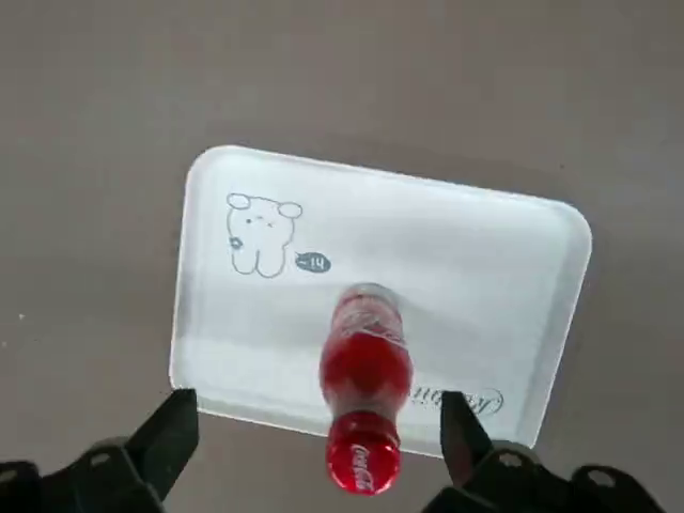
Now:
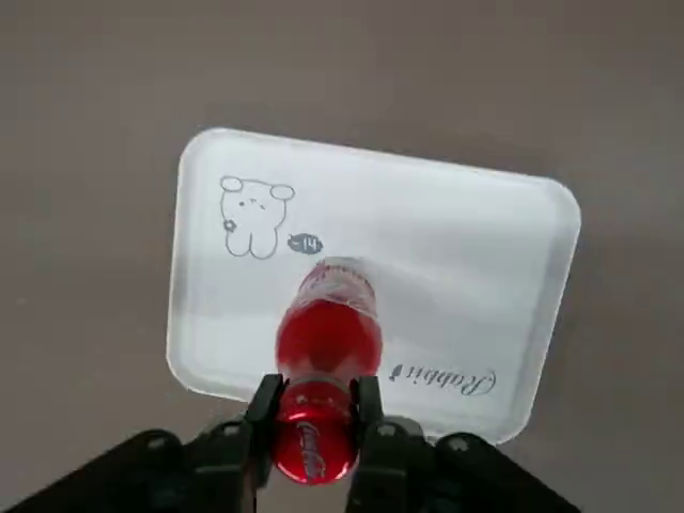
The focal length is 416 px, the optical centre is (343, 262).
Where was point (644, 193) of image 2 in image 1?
[656, 217]
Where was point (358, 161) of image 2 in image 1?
[369, 181]
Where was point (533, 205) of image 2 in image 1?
[545, 228]
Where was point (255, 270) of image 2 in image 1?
[262, 289]
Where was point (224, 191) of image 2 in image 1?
[232, 208]
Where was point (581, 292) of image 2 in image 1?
[591, 314]
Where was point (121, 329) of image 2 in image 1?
[123, 347]
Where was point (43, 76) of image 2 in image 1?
[45, 88]
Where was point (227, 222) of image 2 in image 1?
[233, 240]
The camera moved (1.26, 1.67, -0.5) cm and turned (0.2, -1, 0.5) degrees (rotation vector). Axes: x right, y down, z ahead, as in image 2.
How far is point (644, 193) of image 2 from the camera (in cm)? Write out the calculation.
Same point in image 1: (656, 217)
Lens distortion: small
Corrected for the turn = (656, 217) rotated by (-0.2, 1, -0.5) degrees = (667, 215)
Parallax in x = 667 − 644 = 23 px
Pixels from centre = 667 − 343 = 324 px
Depth = (focal length × move right − pixels from centre × move ahead) ÷ parallax = (416 × 1.26 − 324 × (-0.5)) ÷ 23 = (524.16 − (-162)) ÷ 23 = 686.16 ÷ 23 = 29.8 cm
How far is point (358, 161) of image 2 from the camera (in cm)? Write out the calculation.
Same point in image 1: (369, 181)
Lens distortion: small
Corrected for the turn = (369, 181) rotated by (-0.2, 1, -0.5) degrees = (376, 182)
Parallax in y = 182 − 161 = 21 px
Pixels from centre = 182 − 262 = -80 px
Depth = (focal length × move down − pixels from centre × move ahead) ÷ parallax = (416 × 1.67 − (-80) × (-0.5)) ÷ 21 = (694.72 − 40) ÷ 21 = 654.72 ÷ 21 = 31.2 cm
